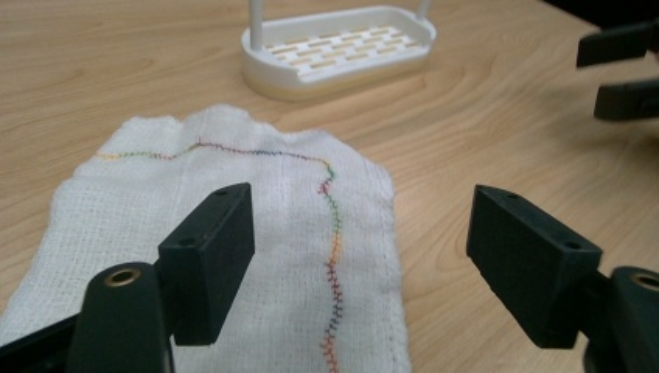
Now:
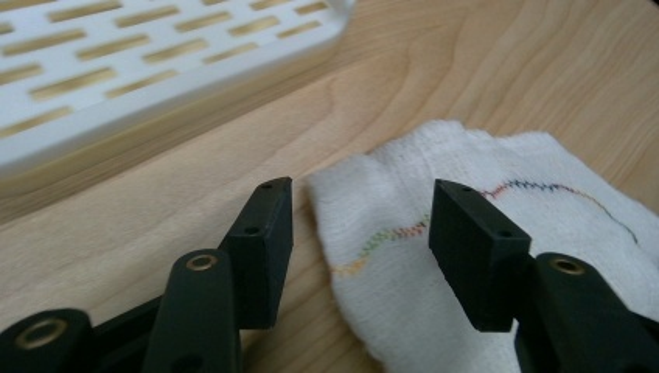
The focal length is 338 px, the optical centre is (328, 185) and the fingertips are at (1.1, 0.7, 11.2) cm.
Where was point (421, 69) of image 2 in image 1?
[471, 75]
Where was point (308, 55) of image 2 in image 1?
[410, 62]
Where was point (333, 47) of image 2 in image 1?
[422, 60]
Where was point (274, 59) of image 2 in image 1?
[387, 62]
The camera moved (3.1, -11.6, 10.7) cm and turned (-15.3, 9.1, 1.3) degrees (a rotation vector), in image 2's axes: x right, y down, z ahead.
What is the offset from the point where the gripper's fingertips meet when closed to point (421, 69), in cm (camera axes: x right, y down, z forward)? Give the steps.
In image 1: (471, 75)
Lens distortion: small
Corrected for the turn = (471, 75) rotated by (15.3, -9.1, -1.3) degrees = (422, -30)
Parallax in y = -30 - 69 = -99 px
Pixels from centre = -30 - 185 = -215 px
Depth = (focal length * move down - pixels from centre * move ahead) / parallax = (338 * (-11.6) - (-215) * 10.7) / (-99) = (-3920.8 - (-2300.5)) / (-99) = -1620.3 / (-99) = 16.4 cm
Right of the camera = (x - centre x) * depth / focal length = (421 - 328) * 16.4 / 338 = 4.5 cm
Down from the camera = (y - centre y) * depth / focal length = (69 - 185) * 16.4 / 338 = -5.6 cm
From the fingertips = (right, down, depth) - fingertips = (4.5, -5.6, 16.4) - (1.1, 0.7, 11.2) = (3.4, -6.3, 5.2) cm
Between the fingers? no
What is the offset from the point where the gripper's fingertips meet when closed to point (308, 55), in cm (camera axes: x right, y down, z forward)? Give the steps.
In image 1: (410, 62)
Lens distortion: small
Corrected for the turn = (410, 62) rotated by (15.3, -9.1, -1.3) degrees = (358, -51)
Parallax in y = -51 - 55 = -106 px
Pixels from centre = -51 - 185 = -236 px
Depth = (focal length * move down - pixels from centre * move ahead) / parallax = (338 * (-11.6) - (-236) * 10.7) / (-106) = (-3920.8 - (-2525.2)) / (-106) = -1395.6 / (-106) = 13.2 cm
Right of the camera = (x - centre x) * depth / focal length = (308 - 328) * 13.2 / 338 = -0.8 cm
Down from the camera = (y - centre y) * depth / focal length = (55 - 185) * 13.2 / 338 = -5.1 cm
From the fingertips = (right, down, depth) - fingertips = (-0.8, -5.1, 13.2) - (1.1, 0.7, 11.2) = (-1.9, -5.8, 2.0) cm
Between the fingers? no
